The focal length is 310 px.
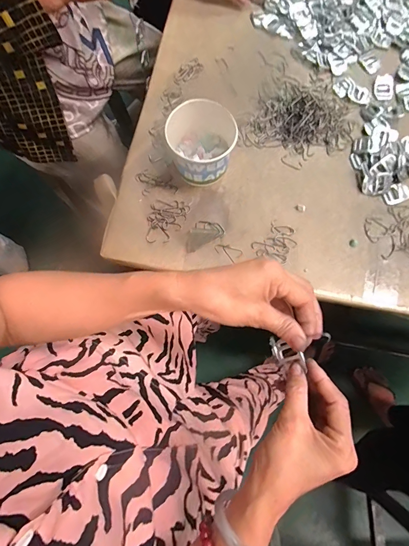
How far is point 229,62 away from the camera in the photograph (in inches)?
20.86

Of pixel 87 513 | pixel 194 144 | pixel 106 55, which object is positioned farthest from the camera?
pixel 106 55

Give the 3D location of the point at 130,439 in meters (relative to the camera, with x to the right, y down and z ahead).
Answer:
(-0.073, 0.166, 0.313)

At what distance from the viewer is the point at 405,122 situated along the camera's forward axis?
0.486m

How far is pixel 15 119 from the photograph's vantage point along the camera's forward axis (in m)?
0.595

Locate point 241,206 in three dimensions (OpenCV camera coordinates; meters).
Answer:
(0.055, -0.097, 0.462)

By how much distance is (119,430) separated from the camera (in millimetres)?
308

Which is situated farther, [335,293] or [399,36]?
[399,36]

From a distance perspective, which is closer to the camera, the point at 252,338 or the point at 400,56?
the point at 400,56

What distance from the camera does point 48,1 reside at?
439mm

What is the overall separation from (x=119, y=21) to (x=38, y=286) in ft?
2.228

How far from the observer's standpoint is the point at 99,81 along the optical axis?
65.9cm

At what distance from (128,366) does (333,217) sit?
360 mm

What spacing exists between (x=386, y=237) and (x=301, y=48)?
0.349 meters

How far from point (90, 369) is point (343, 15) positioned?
27.14 inches

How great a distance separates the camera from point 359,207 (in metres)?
0.459

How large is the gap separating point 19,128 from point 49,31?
203 mm

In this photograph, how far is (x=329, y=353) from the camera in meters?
1.118

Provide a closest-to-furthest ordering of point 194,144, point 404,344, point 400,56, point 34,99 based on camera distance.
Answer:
point 194,144 → point 400,56 → point 34,99 → point 404,344

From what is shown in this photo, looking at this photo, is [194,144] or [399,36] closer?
[194,144]

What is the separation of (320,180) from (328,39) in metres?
0.261

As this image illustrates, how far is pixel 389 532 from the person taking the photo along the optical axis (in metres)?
1.003

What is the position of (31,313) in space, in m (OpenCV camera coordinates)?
(-0.163, 0.038, 0.297)
